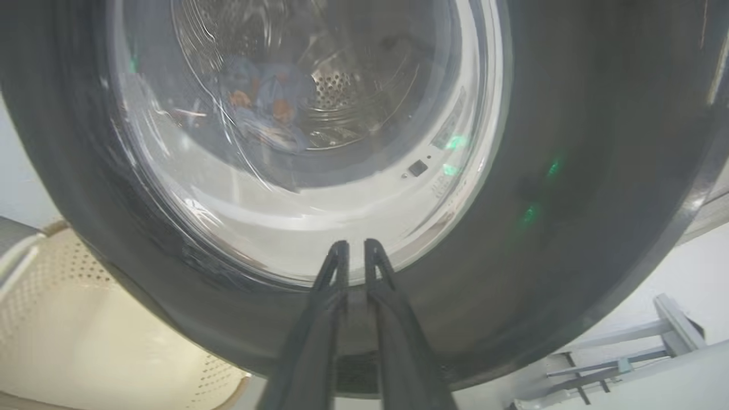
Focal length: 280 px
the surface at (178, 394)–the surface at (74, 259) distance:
22.6 cm
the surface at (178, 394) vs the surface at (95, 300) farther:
the surface at (95, 300)
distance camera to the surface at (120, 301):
39.3 cm
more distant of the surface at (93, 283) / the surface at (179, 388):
the surface at (93, 283)
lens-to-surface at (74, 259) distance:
35.0 cm
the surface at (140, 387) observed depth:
32.8 cm
